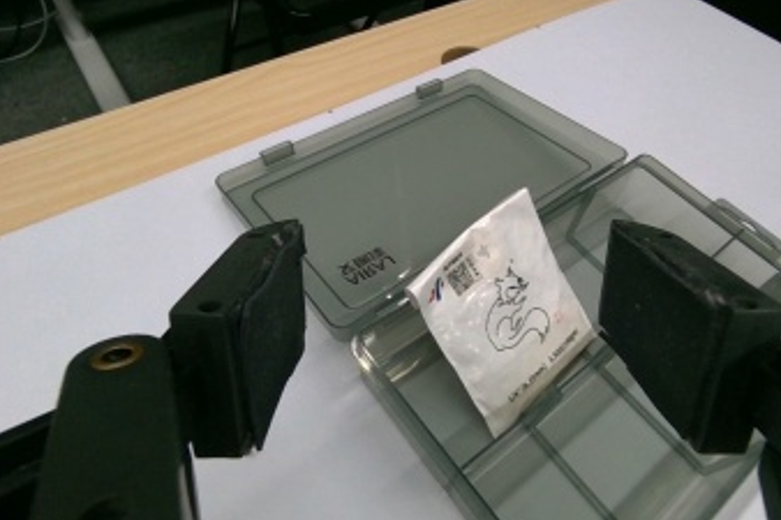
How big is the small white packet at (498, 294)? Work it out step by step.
True span: about 7.9 cm
Endpoints: (462, 234), (551, 381)
Apparent span = sqrt((551 - 462)^2 + (381 - 234)^2) = 172 px
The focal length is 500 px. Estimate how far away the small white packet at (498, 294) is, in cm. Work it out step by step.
Distance from the camera = focal length * true span / apparent span = 500 * 7.9 / 172 = 23.0 cm
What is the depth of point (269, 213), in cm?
27.1
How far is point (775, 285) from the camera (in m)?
0.251
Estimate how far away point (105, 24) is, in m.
1.400
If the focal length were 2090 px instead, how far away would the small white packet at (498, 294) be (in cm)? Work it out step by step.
Distance from the camera = focal length * true span / apparent span = 2090 * 7.9 / 172 = 96.0 cm
